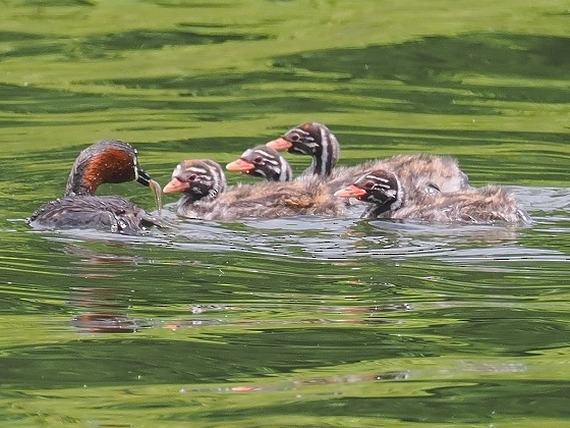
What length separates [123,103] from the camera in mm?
26228

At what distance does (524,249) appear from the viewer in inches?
664

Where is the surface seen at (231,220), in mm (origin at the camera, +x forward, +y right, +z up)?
(19173, -271, -34)

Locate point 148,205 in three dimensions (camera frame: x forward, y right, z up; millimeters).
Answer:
(20437, -741, 47)

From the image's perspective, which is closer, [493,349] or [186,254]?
[493,349]

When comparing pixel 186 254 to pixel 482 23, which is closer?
pixel 186 254

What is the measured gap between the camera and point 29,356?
13.1m

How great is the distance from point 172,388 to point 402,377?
77 cm

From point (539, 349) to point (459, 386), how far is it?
114cm

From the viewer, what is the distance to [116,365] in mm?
12864

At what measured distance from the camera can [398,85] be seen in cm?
2696

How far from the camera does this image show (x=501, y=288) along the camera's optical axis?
15129 mm

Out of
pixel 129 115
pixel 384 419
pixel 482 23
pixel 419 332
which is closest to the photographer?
pixel 384 419

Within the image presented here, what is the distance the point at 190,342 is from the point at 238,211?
5.92 metres

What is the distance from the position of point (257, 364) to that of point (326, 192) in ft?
23.0

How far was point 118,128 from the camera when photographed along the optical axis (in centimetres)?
2445

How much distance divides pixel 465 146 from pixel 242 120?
2.32 metres

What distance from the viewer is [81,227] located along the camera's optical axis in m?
17.8

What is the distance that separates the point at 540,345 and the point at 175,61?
15847mm

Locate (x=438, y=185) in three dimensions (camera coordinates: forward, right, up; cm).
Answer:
(2042, 83, 15)

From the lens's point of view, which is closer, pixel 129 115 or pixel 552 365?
pixel 552 365

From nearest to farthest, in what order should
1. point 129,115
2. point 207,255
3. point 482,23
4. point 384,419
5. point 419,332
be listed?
1. point 384,419
2. point 419,332
3. point 207,255
4. point 129,115
5. point 482,23

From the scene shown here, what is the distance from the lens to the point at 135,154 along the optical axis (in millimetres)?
19654
